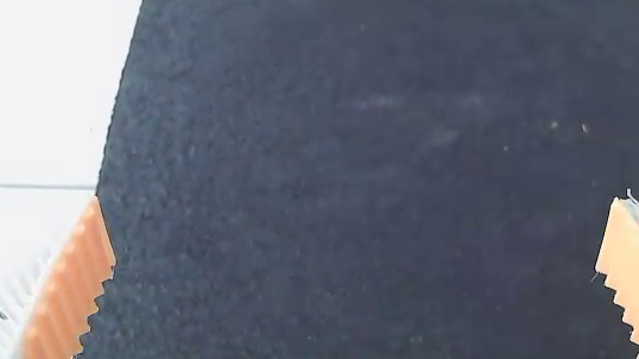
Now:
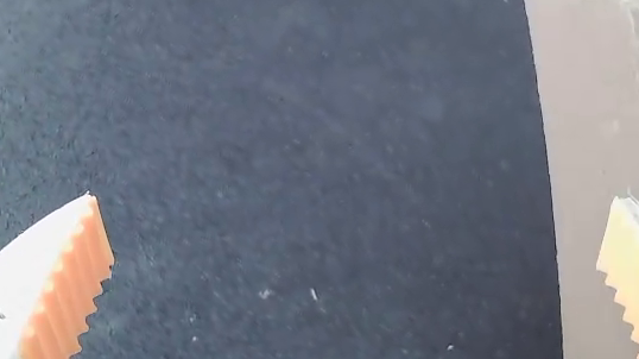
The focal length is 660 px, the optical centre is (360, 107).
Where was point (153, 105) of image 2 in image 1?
[480, 10]
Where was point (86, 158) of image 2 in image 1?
[432, 35]
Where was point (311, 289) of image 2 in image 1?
[583, 125]
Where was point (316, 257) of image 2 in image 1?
[586, 106]
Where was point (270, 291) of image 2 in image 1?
[557, 123]
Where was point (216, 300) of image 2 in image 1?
[522, 124]
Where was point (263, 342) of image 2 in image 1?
[551, 153]
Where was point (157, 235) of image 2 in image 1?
[483, 84]
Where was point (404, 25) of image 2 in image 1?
out of view
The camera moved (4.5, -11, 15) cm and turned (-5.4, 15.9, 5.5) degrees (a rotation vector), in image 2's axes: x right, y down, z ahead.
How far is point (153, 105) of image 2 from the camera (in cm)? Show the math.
In image 1: (480, 10)
Lens distortion: too large to triangulate
Estimated depth ≈ 29.0 cm
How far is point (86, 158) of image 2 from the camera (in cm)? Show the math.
In image 1: (432, 35)
Lens distortion: too large to triangulate
Estimated depth ≈ 27.3 cm
